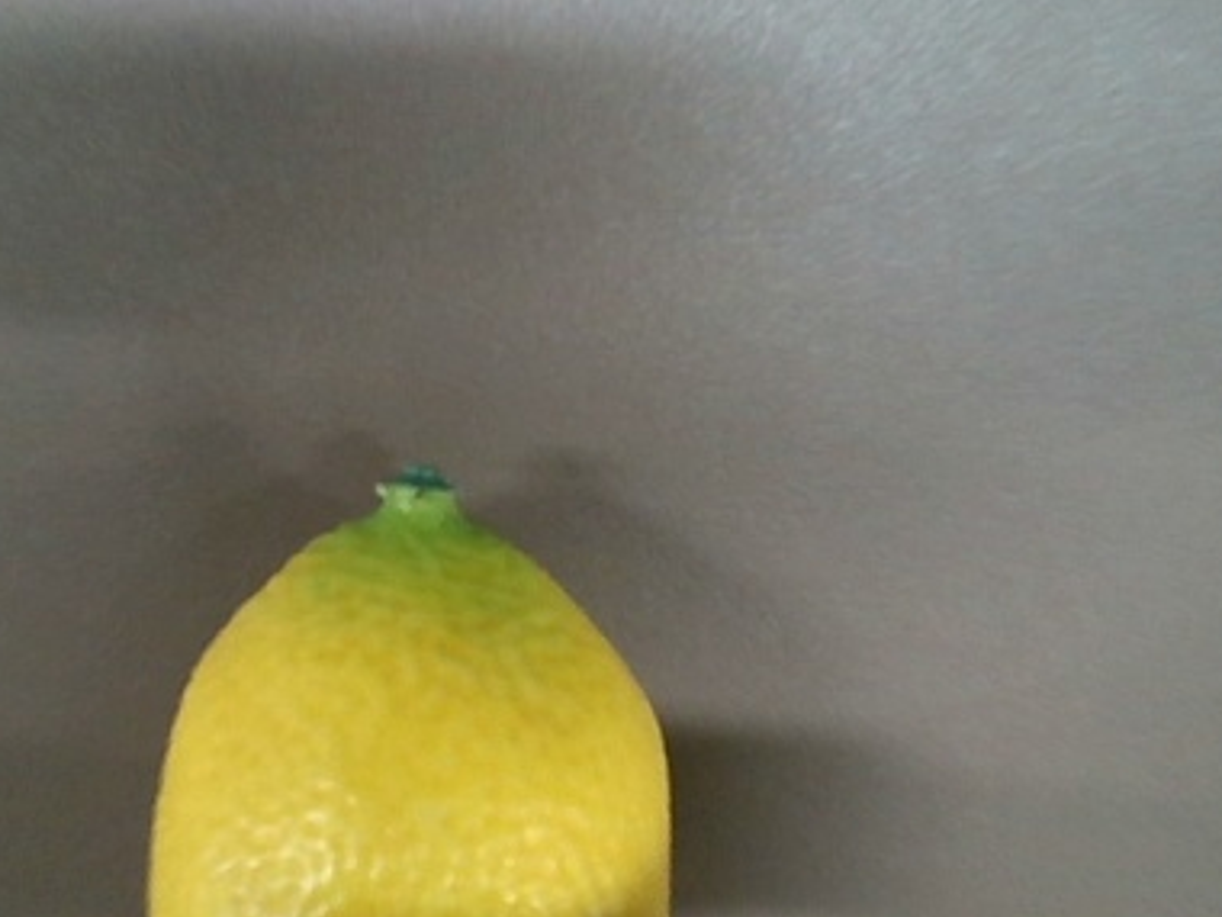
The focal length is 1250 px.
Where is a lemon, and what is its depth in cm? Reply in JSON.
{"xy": [410, 870], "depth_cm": 11.9}
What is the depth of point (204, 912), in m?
0.125
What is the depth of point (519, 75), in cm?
15.1
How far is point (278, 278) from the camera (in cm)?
16.0
